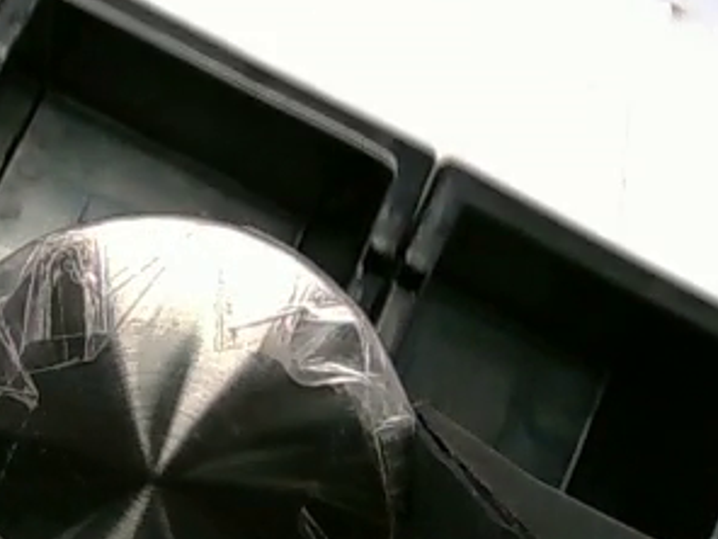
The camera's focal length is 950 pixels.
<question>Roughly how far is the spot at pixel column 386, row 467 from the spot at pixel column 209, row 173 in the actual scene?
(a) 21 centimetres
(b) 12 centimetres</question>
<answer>(a)</answer>
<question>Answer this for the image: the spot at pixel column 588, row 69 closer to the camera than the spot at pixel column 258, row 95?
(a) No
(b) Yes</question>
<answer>(a)</answer>
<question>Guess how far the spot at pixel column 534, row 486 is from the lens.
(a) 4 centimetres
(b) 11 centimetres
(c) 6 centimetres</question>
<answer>(b)</answer>
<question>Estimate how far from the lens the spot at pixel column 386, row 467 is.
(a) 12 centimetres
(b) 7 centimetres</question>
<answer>(a)</answer>
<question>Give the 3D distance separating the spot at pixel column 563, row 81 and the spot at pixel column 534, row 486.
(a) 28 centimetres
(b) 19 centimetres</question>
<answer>(a)</answer>
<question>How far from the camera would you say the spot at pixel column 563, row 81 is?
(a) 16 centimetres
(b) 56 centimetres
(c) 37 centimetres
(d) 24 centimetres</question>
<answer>(c)</answer>
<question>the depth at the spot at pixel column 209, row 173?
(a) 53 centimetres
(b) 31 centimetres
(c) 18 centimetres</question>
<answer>(b)</answer>
